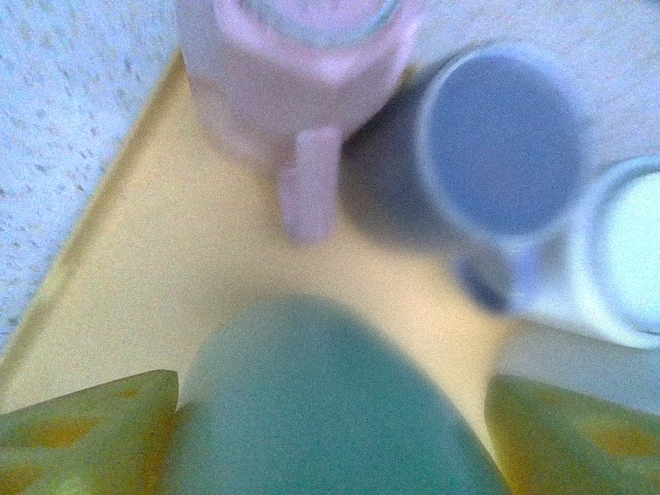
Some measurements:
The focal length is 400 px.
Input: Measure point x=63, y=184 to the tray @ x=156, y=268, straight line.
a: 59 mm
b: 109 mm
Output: a
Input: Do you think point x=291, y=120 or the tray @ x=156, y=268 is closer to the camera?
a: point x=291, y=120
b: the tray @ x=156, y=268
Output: a
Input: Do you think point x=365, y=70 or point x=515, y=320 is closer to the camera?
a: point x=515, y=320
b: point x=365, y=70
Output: b
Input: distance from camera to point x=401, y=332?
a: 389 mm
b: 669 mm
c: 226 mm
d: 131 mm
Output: c
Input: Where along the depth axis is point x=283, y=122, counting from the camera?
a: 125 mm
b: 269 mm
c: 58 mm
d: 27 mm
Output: a
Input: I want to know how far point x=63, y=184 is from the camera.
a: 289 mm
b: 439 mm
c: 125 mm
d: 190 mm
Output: d
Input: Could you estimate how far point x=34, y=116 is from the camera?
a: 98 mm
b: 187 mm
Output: b
